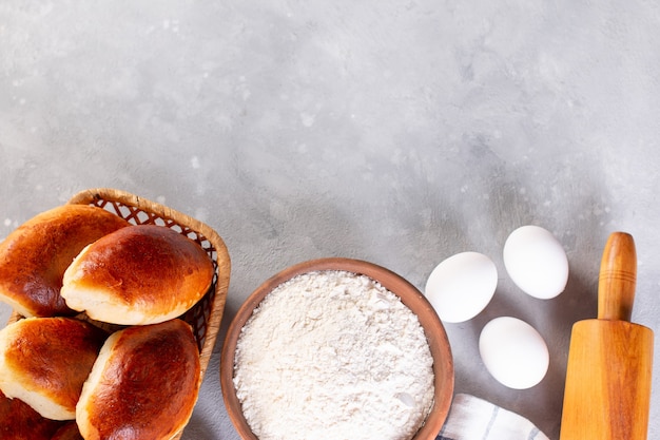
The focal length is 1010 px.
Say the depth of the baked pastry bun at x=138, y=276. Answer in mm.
674 millimeters
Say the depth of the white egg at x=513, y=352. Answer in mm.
767 millimeters
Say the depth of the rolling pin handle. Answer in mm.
765 millimeters
